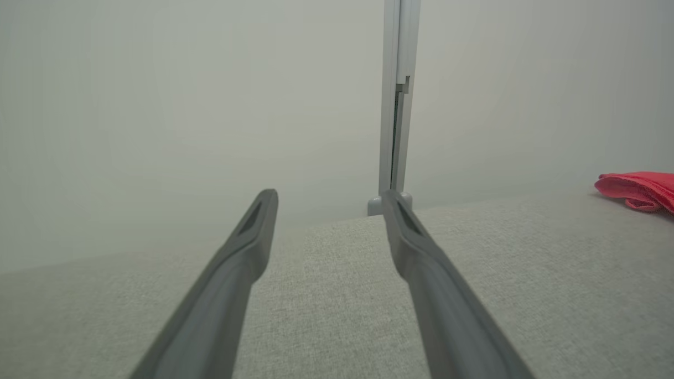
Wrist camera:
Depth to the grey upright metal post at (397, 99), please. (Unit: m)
0.557 meters
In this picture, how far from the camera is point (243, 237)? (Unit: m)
0.080 meters
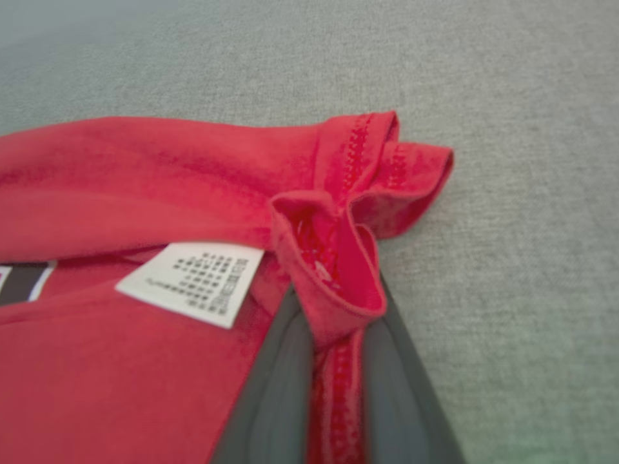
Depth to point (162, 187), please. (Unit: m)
0.117 meters
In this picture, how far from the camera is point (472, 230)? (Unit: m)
0.090 meters
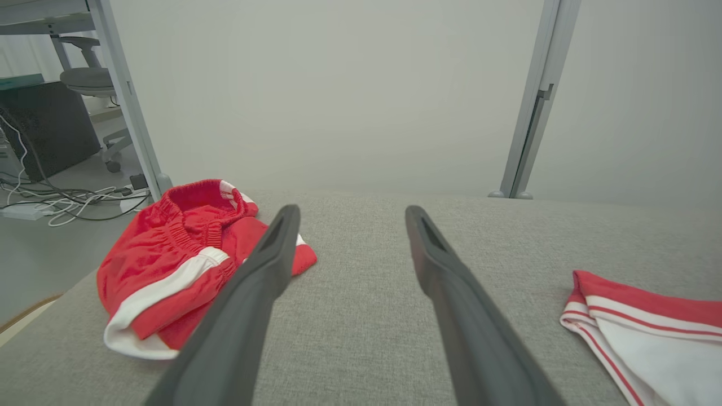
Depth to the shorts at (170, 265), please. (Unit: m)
0.217 meters
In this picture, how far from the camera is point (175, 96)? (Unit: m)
0.707 meters
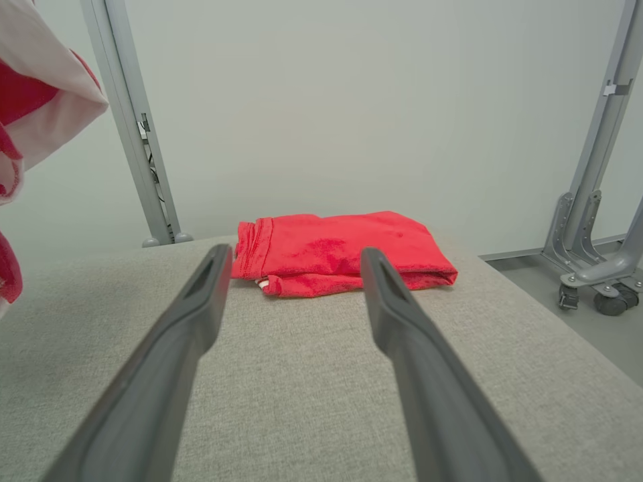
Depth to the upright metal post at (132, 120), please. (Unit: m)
0.589 meters
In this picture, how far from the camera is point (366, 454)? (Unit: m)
0.191 meters
